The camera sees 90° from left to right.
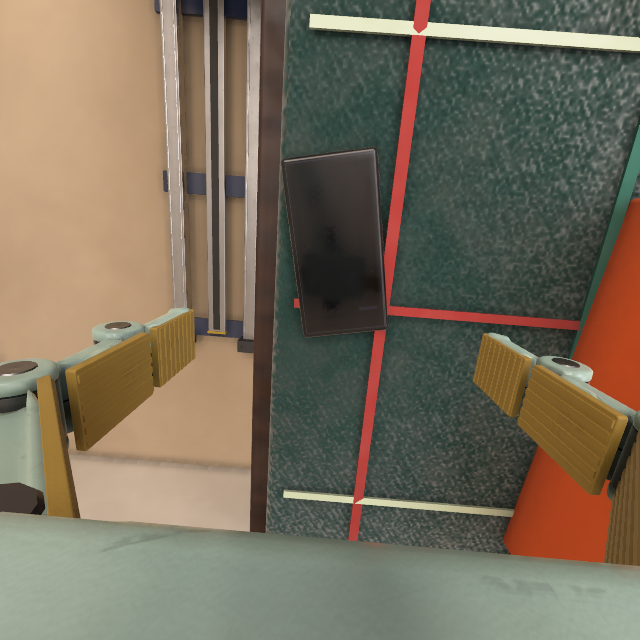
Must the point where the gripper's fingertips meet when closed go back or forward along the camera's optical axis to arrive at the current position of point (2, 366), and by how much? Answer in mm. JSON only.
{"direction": "back", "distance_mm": 96}

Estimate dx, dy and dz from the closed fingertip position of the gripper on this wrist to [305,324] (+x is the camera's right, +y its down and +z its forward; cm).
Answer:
(-2.3, -1.2, 8.8)

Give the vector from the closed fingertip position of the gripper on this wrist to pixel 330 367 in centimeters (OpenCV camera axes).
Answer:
(0.0, 3.0, 10.7)

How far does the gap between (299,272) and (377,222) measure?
77 millimetres

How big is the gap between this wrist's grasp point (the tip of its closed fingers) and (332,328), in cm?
8.9

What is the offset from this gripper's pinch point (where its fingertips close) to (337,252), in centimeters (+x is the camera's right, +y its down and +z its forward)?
(0.5, -7.3, 7.1)

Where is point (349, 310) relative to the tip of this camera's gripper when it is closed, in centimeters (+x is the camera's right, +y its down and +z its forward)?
(1.6, -2.4, 8.4)

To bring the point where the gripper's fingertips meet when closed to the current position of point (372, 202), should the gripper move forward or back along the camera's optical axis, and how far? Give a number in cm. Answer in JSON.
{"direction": "forward", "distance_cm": 6.0}

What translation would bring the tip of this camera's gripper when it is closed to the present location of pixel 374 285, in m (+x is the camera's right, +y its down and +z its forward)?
(0.038, -0.046, 0.077)

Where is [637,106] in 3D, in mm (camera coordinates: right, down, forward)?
(242, -163, 243)

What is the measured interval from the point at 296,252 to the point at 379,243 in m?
0.070

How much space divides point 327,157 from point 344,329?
0.467ft

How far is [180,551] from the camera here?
27 millimetres

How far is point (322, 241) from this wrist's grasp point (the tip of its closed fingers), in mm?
107

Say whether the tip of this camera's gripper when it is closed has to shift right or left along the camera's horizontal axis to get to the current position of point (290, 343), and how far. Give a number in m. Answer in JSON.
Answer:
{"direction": "left", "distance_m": 0.038}

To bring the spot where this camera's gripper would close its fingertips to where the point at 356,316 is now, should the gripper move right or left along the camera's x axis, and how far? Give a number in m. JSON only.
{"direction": "right", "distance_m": 0.023}

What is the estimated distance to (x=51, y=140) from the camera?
942 millimetres

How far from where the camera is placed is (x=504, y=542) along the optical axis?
1.137ft

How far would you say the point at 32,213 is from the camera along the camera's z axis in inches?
39.32

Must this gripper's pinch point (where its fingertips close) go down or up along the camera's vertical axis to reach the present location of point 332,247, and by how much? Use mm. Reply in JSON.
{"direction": "up", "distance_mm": 77}
